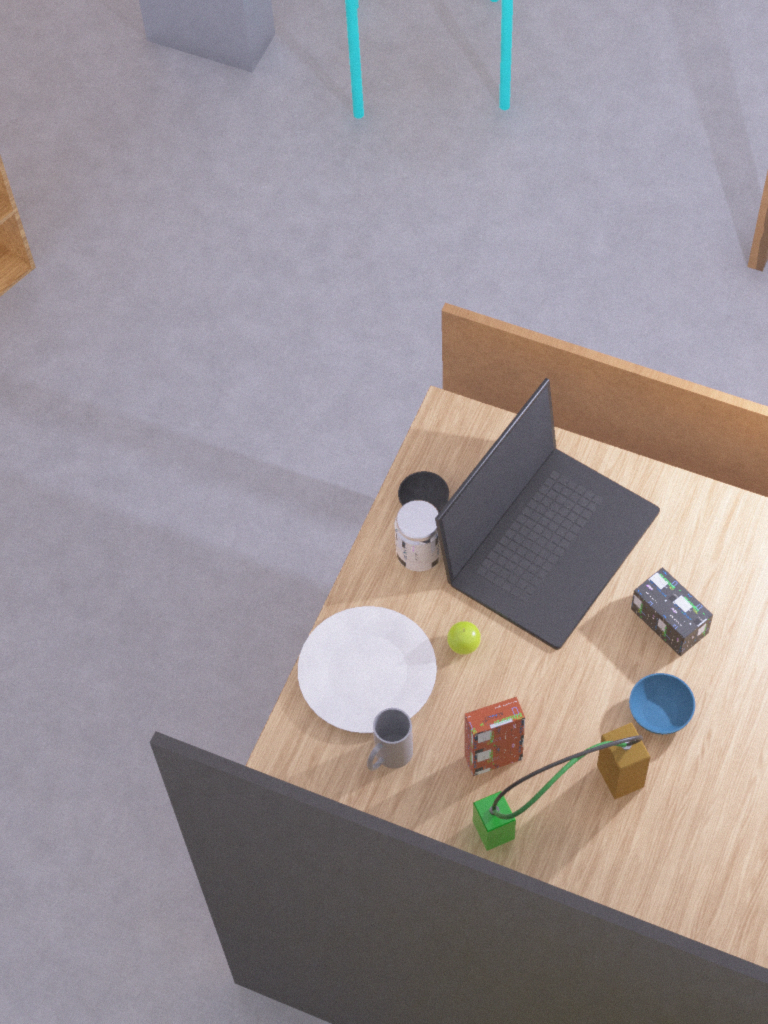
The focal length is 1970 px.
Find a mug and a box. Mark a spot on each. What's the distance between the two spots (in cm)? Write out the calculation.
Mug: at (391, 739), depth ≈ 345.6 cm
Box: at (671, 611), depth ≈ 348.1 cm
Difference across the image ≈ 54.4 cm
Depth difference = 348.1 - 345.6 = 2.5 cm
Distance = sqrt(difference across the image^2 + depth difference^2) = sqrt(54.4^2 + 2.5^2) = 54.5 cm
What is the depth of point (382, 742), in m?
3.344
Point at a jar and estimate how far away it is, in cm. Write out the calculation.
Location: (417, 536)
Edges: (395, 537), (437, 534)
Apparent span = sqrt((437 - 395)^2 + (537 - 534)^2) = 42 px
Real span ≈ 7.7 cm
Distance = focal length * real span / apparent span = 1970 * 7.7 / 42 = 361.2 cm
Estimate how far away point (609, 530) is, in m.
3.639
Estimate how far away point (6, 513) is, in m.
4.558
